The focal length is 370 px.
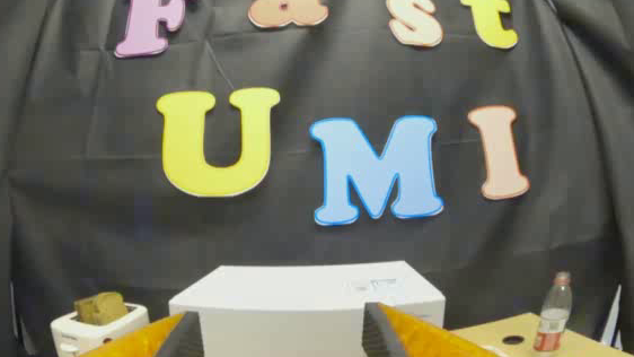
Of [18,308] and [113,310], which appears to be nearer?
[113,310]

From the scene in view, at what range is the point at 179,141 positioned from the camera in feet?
3.021

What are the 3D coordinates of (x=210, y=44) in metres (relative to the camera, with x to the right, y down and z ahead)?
(-0.325, -0.468, 1.008)

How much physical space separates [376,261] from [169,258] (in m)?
0.546

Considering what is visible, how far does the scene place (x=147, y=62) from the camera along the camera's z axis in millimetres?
978

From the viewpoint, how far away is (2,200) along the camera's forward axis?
0.750 metres

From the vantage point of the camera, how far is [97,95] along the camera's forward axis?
3.022ft

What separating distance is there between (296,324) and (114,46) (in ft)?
3.543

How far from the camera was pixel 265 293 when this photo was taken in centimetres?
59.1

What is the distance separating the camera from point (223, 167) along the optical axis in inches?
36.50

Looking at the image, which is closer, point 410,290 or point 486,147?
point 410,290

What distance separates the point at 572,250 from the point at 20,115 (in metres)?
1.782

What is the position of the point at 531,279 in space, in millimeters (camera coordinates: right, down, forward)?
(648, 352, 908)

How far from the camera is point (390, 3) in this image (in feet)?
3.332

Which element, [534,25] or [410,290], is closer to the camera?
[410,290]

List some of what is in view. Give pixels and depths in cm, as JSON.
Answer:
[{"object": "white microwave oven", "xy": [306, 334], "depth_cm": 50.7}, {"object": "toaster", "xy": [93, 337], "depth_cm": 50.0}]

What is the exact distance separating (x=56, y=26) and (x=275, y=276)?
3.848 ft

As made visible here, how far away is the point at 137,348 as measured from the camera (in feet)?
0.343
